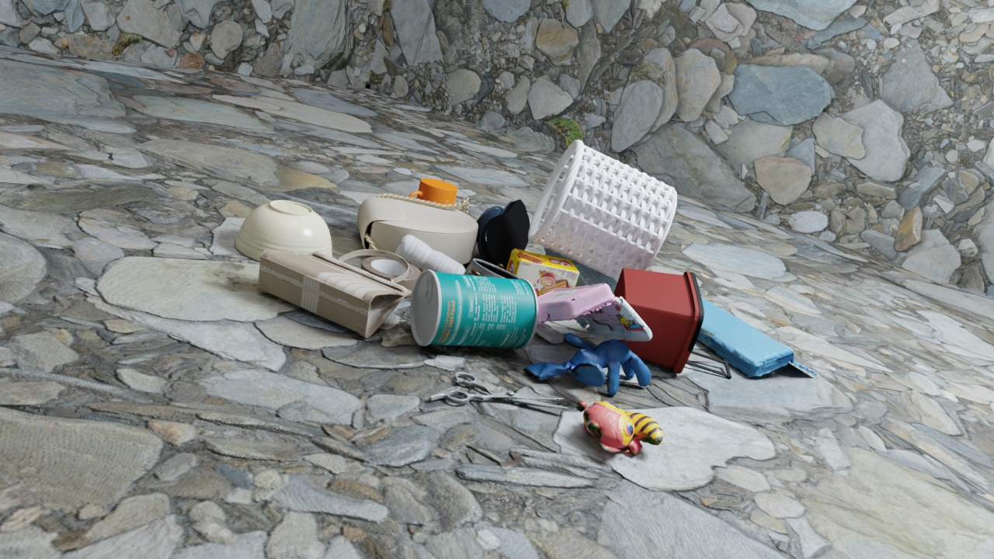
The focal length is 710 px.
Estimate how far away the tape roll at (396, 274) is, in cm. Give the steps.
Edge pixels: (366, 256), (417, 279)
Physical size across the view ≈ 8.6 cm
Size in pixels = √((417 - 366)² + (279 - 256)²) = 56 px
Depth = focal length × physical size / size in pixels = 710 × 8.6 / 56 = 109.0 cm
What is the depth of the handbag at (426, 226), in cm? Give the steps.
Edge pixels: (357, 217), (476, 237)
Physical size across the view ≈ 21.7 cm
Size in pixels = √((476 - 357)² + (237 - 217)²) = 121 px
Depth = focal length × physical size / size in pixels = 710 × 21.7 / 121 = 127.3 cm
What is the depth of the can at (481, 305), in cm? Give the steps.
Edge pixels: (410, 308), (537, 312)
Physical size across the view ≈ 17.0 cm
Size in pixels = √((537 - 410)² + (312 - 308)²) = 127 px
Depth = focal length × physical size / size in pixels = 710 × 17.0 / 127 = 95.0 cm
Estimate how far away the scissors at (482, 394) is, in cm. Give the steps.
Edge pixels: (425, 400), (566, 405)
Physical size across the view ≈ 16.5 cm
Size in pixels = √((566 - 425)² + (405 - 400)²) = 141 px
Depth = focal length × physical size / size in pixels = 710 × 16.5 / 141 = 83.1 cm
